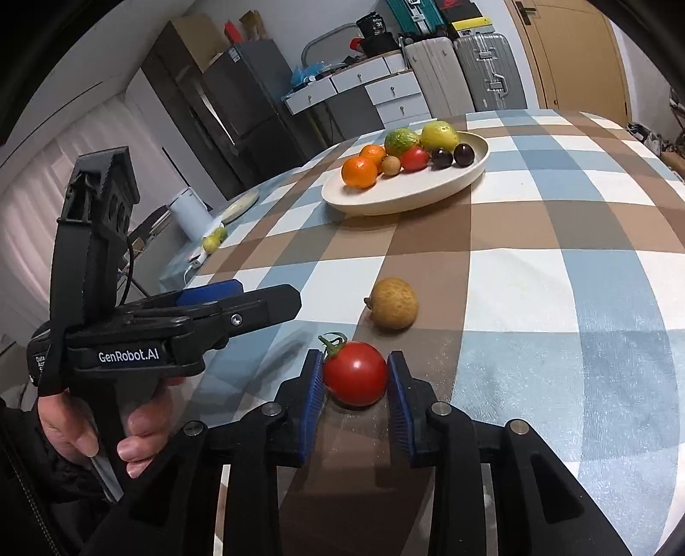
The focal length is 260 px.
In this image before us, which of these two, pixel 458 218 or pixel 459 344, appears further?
pixel 458 218

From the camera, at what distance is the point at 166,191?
7.867 feet

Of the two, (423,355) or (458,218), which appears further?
(458,218)

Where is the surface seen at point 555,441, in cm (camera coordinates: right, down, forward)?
(8.2, 5.9, 7.0)

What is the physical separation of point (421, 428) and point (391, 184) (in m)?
0.263

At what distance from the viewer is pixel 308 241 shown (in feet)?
0.874

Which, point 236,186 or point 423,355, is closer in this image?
point 423,355

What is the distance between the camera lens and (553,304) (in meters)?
0.110

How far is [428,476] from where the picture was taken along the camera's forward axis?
0.285ft

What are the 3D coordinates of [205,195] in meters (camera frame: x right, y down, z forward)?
(-1.803, -1.221, 2.642)

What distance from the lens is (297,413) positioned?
0.255ft

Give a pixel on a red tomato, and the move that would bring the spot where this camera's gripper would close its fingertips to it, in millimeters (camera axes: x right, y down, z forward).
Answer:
(355,379), offset (-1, -1, -20)

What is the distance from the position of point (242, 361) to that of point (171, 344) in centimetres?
10.6

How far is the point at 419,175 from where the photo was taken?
262 millimetres

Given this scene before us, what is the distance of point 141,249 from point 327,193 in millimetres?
1236

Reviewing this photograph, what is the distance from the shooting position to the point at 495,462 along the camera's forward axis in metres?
0.062

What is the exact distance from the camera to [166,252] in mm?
1011

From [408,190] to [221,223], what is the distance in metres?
0.776
